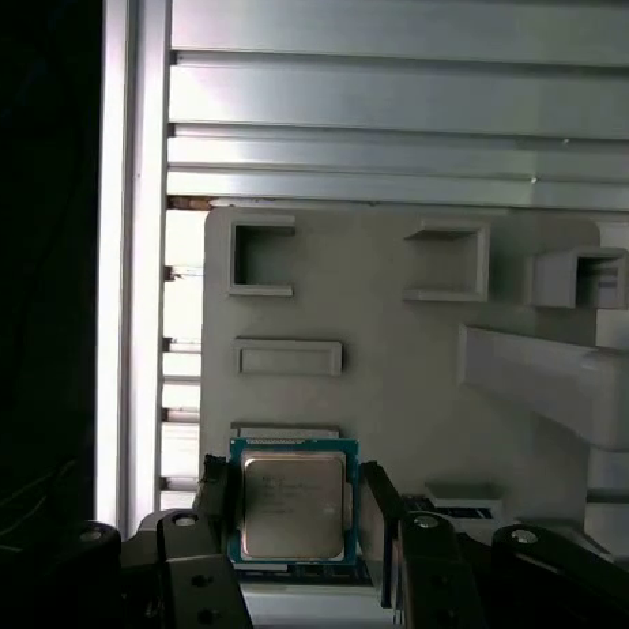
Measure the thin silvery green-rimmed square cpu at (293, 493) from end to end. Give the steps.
True size ~ 3.2 cm
Edges: (292, 562), (294, 439)
Size in the image = sqrt((294 - 292)**2 + (562 - 439)**2) = 123 px
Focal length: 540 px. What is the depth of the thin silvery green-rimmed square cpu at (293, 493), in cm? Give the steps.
Distance from the camera = focal length * true size / size in the image = 540 * 3.2 / 123 = 14.0 cm
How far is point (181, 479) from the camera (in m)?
0.31
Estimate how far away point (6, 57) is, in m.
1.10
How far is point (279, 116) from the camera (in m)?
0.30
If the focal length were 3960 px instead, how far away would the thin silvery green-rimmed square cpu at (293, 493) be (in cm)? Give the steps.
Distance from the camera = focal length * true size / size in the image = 3960 * 3.2 / 123 = 103.0 cm
